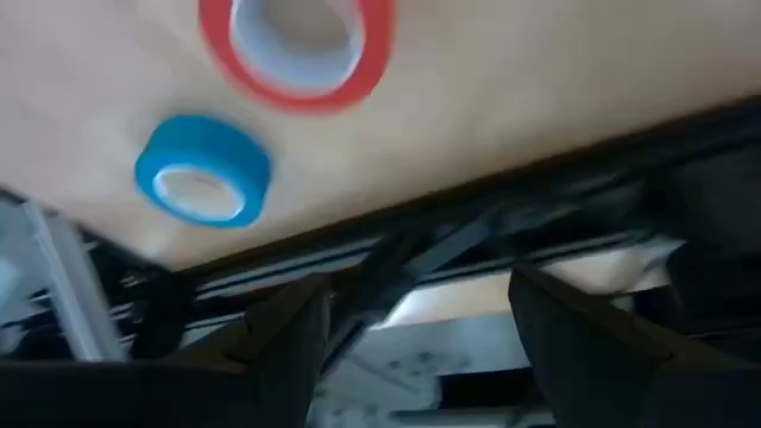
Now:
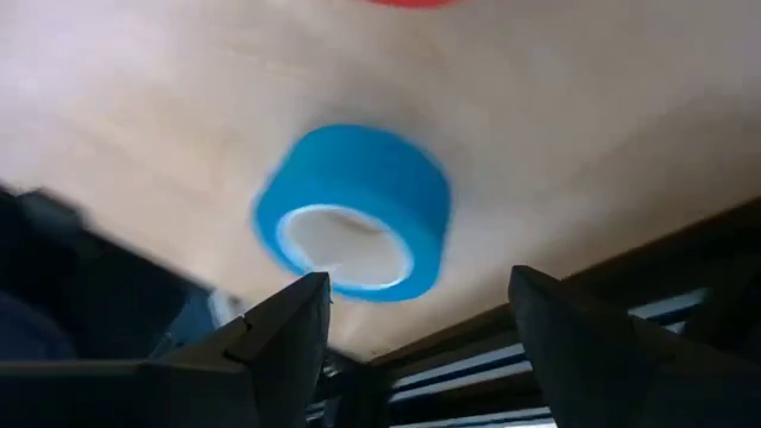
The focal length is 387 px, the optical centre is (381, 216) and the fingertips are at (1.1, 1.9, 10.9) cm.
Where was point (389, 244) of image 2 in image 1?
[228, 194]
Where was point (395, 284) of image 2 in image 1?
[230, 219]
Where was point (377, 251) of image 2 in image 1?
[219, 197]
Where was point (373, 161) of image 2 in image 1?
[224, 149]
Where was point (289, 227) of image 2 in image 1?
[161, 178]
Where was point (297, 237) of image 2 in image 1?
[165, 184]
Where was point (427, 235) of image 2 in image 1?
[256, 193]
